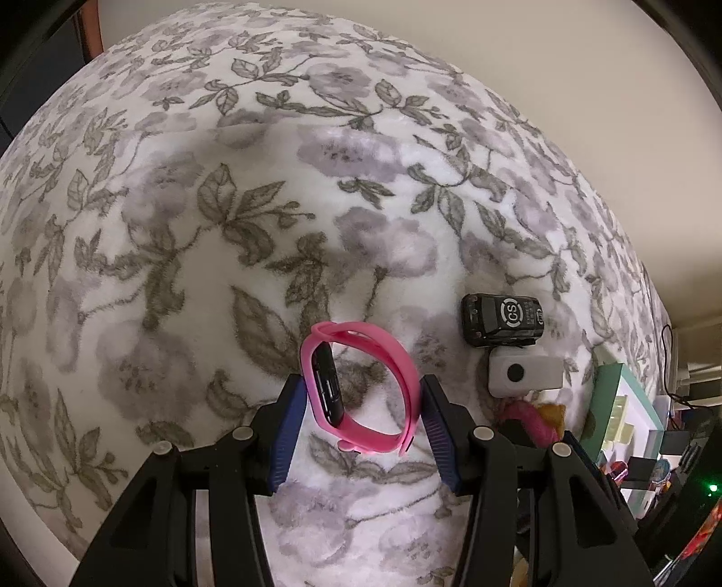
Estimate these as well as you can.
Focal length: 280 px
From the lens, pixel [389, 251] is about 17 centimetres away.
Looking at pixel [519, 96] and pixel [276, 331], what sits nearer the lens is pixel [276, 331].
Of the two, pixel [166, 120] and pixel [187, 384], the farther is pixel [166, 120].
